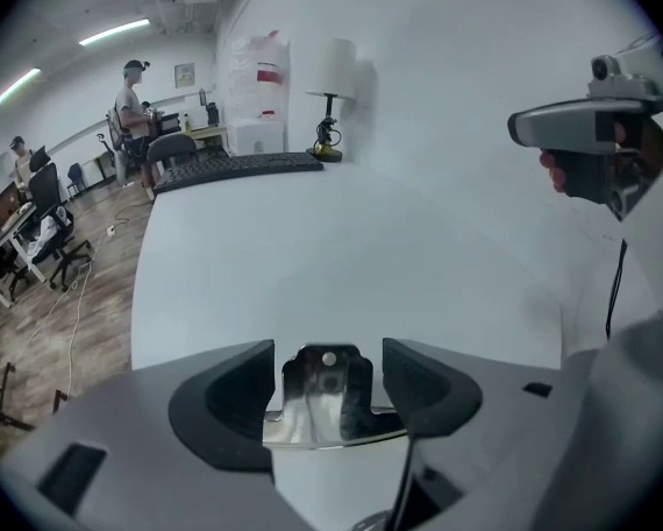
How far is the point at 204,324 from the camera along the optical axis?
0.443ft

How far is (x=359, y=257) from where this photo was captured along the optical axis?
0.221 metres

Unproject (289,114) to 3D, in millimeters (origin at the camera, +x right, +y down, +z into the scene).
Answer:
(-230, -820, 745)

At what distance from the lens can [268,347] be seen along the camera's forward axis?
0.249 feet

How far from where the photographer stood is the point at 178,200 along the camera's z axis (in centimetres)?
26.9

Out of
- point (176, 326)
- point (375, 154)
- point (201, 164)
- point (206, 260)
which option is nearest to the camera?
point (176, 326)

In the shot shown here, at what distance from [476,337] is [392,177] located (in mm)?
462

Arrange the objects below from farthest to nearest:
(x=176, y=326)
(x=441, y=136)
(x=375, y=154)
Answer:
1. (x=375, y=154)
2. (x=441, y=136)
3. (x=176, y=326)

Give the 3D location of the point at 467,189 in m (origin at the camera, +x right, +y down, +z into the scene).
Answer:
(0.310, -0.170, 0.318)

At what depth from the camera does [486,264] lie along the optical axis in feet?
0.811

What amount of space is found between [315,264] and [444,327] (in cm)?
16.0

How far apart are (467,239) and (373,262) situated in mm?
231

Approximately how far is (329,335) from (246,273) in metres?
0.112

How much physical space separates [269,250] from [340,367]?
170 mm

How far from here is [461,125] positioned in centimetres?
26.5

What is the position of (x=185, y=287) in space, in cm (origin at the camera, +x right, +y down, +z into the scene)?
(-15.7, 2.5, 15.5)

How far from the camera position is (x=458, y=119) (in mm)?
262

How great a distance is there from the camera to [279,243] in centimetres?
22.0

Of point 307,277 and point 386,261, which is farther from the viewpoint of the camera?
point 386,261

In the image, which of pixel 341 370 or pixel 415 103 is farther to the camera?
pixel 415 103

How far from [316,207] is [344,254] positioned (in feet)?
0.398

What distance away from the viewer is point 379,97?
1.221 feet

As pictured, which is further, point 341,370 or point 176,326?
point 176,326
